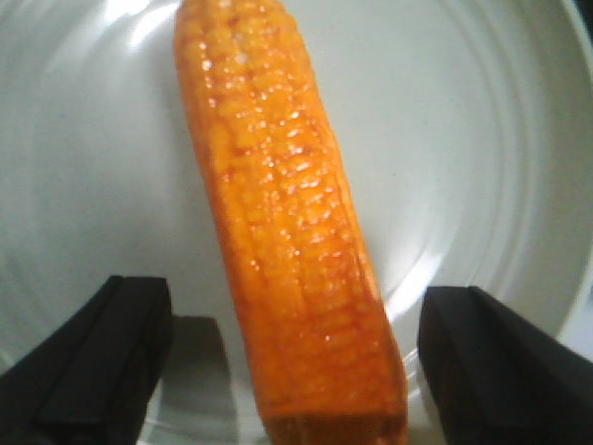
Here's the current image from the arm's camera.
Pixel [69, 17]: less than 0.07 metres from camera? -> no
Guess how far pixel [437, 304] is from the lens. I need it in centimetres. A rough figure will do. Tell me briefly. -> Pixel [437, 304] is at a depth of 10 centimetres.
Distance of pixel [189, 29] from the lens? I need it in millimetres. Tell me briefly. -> The estimated depth of pixel [189, 29] from the camera is 116 millimetres.
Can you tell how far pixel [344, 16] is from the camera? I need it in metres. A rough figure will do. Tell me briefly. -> In camera coordinates, pixel [344, 16] has a depth of 0.15 metres.
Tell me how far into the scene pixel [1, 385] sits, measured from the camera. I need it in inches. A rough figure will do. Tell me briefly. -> Pixel [1, 385] is at a depth of 3 inches.
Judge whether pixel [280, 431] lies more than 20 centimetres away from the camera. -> no
